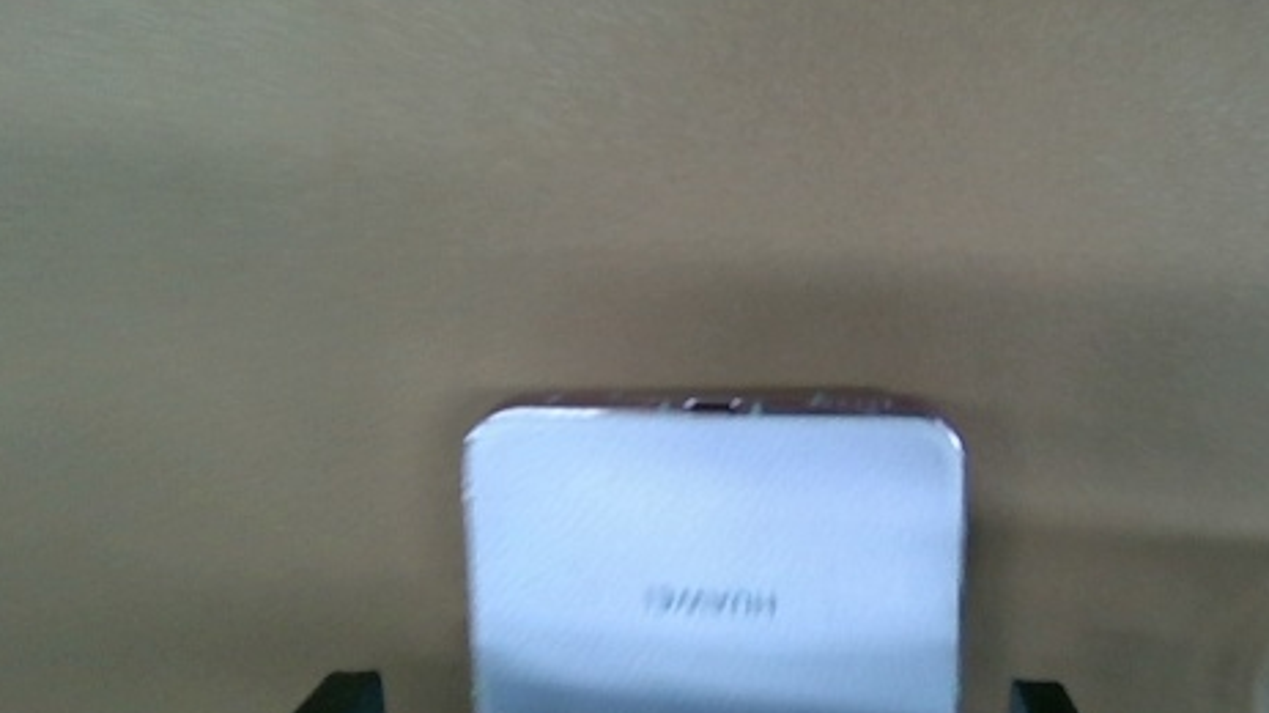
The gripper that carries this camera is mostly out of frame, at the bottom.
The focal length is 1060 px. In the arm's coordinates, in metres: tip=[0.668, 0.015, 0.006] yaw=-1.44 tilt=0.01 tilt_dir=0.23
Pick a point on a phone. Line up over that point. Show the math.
Phone: at (719, 577)
Going straight down, the gripper lands at: (707, 705)
Gap right in the picture ≈ 0.003 m
Gap up in the picture ≈ 0.022 m
Picture right, in the arm's axes = (cos(yaw), sin(yaw)) = (cos(-1.44), sin(-1.44)) = (0.130, -0.991)
Picture up, in the arm's axes = (-sin(yaw), cos(yaw)) = (0.991, 0.130)
Move = gap right * picture right + gap up * picture up = 0.003 * (0.130, -0.991) + 0.022 * (0.991, 0.130) = (0.022, 0.000) m
Goal = tip + move = (0.668, 0.015) + (0.022, 0.000) = (0.690, 0.015) m
Length of the move = sqrt(0.022^2 + 0.000^2) = 0.022 m
Lined up already (within 0.02 m)? 0.022 >= 0.02, so no
